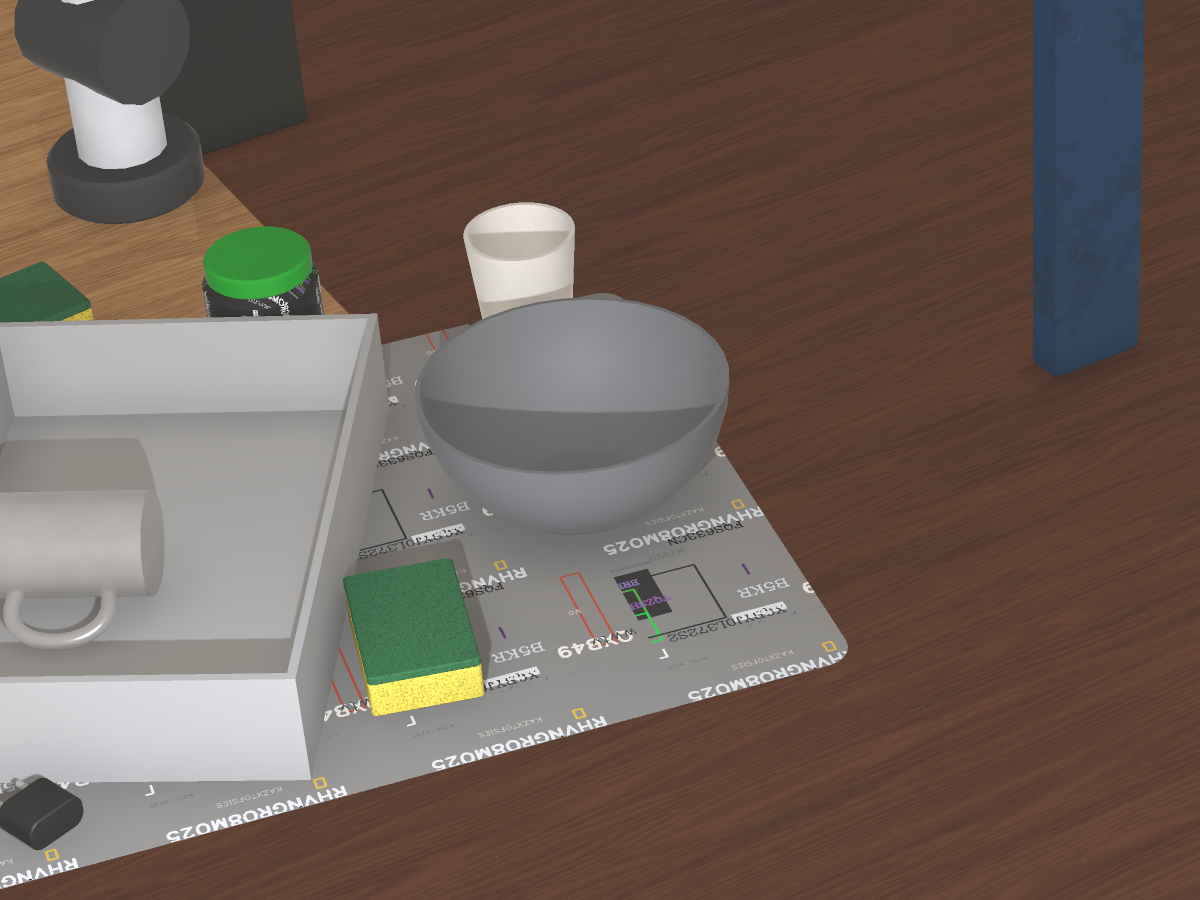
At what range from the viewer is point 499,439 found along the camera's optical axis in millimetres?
2226

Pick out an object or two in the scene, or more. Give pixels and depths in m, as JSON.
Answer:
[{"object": "mug", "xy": [78, 554], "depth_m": 2.094}, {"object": "sponge", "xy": [413, 637], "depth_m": 2.042}]

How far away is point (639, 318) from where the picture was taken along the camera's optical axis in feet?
7.307

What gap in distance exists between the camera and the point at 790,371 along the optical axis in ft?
12.460

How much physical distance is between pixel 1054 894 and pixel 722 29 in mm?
1689

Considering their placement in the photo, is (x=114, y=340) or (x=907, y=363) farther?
(x=907, y=363)

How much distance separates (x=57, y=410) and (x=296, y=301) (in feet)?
0.601

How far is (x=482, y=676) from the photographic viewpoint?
203.1cm

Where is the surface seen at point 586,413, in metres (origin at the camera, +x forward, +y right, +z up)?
(2.245, -0.009, 0.024)

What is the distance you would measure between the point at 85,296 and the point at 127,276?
1.42 inches

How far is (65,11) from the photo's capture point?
2.453 meters

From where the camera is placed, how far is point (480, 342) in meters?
2.223

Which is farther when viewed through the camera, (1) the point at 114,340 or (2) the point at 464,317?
(2) the point at 464,317

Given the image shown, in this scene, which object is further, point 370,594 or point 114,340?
point 114,340

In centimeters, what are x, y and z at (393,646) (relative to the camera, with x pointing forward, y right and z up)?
(203.6, -12.2, -11.6)

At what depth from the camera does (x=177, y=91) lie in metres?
4.222

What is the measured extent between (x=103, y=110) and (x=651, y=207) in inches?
65.78

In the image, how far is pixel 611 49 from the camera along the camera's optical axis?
4.436 meters
